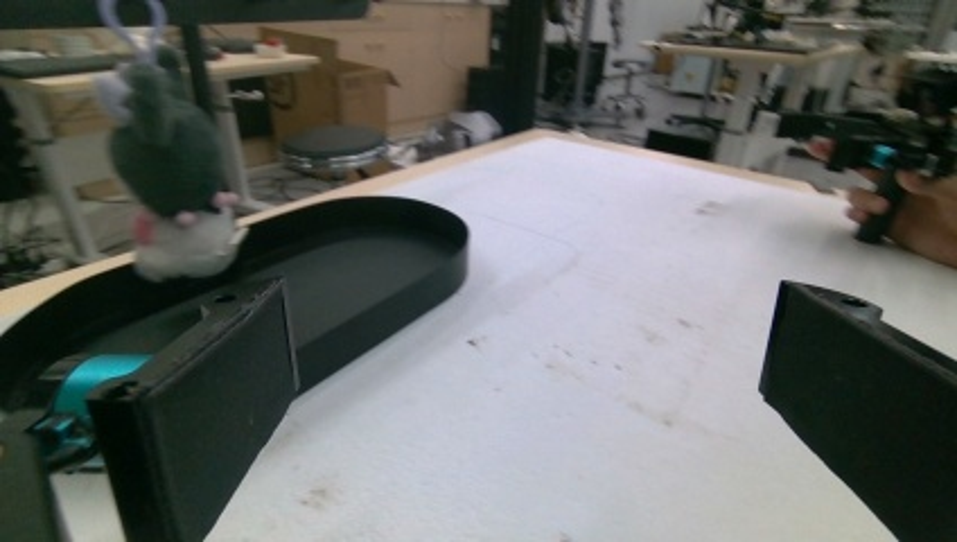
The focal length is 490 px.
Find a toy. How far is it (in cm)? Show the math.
Position in the image: (163, 138)
Endpoints: (143, 46), (196, 275)
Apparent span = sqrt((196 - 143)^2 + (275 - 46)^2) = 235 px
True span: about 12.5 cm
Distance from the camera = focal length * true span / apparent span = 490 * 12.5 / 235 = 26.1 cm
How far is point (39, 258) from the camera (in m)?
1.59
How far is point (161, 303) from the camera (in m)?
0.32
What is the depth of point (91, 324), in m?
0.29
